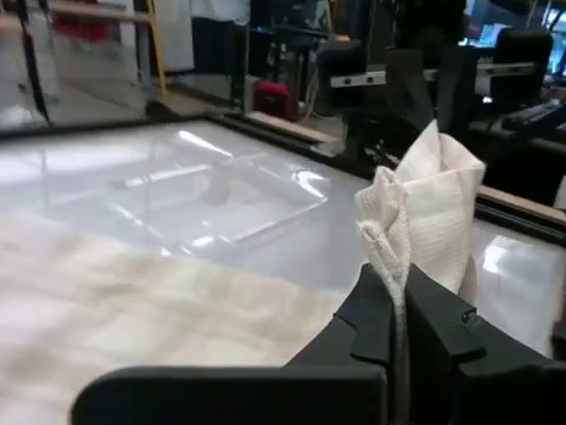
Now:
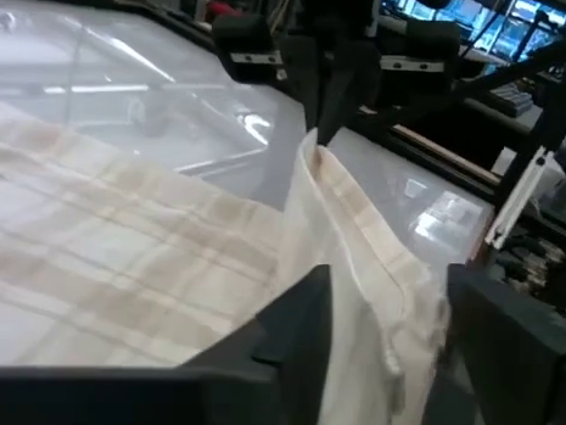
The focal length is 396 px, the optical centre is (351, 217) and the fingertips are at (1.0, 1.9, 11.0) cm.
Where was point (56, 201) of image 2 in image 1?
[164, 324]
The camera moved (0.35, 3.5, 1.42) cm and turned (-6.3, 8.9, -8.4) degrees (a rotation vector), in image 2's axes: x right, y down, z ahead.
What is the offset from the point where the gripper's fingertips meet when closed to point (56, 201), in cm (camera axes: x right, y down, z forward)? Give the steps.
Match in image 1: (164, 324)
Lens distortion: small
Without the rotation = (164, 324) rotated by (6.3, -8.9, 8.4) degrees = (75, 251)
Shift in y = 251 - 201 = 50 px
Pixels from centre = 251 - 217 = 34 px
Depth = (focal length * move down - pixels from centre * move ahead) / shift = (396 * 3.5 - 34 * 1.42) / 50 = (1386 - 48.28) / 50 = 1337.72 / 50 = 26.8 cm
Right of the camera: about -20.3 cm
Down from the camera: about -1.1 cm
From the fingertips = (right, down, depth) - fingertips = (-20.3, -1.1, 26.8) - (1.0, 1.9, 11.0) = (-21.3, -3.0, 15.8) cm
Would closing now pinch that exact spot? no
